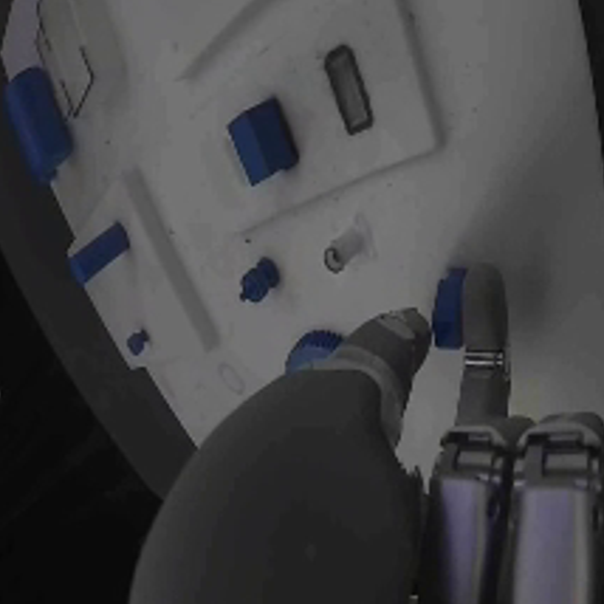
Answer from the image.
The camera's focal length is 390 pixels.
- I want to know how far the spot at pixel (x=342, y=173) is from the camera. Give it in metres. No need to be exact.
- 0.15 metres from the camera.
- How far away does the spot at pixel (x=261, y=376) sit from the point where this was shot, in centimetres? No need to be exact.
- About 26 centimetres.
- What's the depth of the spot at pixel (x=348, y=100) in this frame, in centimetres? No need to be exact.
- Maybe 13 centimetres.
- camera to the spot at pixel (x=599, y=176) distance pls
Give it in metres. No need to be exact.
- The camera is 0.10 metres from the spot at pixel (x=599, y=176).
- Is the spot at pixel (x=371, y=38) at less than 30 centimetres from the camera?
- yes
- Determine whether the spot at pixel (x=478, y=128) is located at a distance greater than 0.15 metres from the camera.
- no
